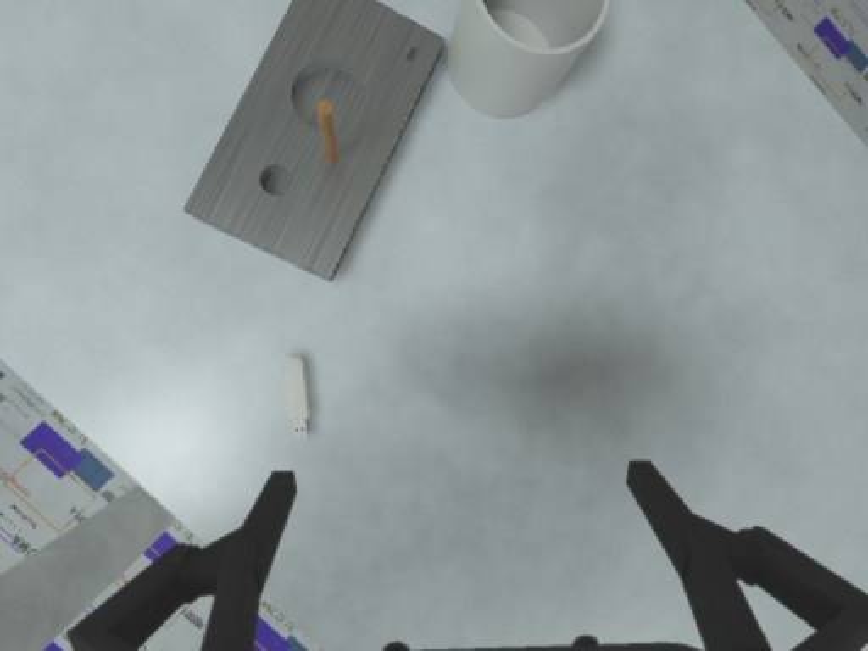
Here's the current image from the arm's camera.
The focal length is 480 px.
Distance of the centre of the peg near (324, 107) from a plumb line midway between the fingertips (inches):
6
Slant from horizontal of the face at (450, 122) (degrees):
0
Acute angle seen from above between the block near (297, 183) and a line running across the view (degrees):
65
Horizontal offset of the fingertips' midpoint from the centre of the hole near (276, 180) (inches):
6
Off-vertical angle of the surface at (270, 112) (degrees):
90
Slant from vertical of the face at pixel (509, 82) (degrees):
0
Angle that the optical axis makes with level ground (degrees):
81
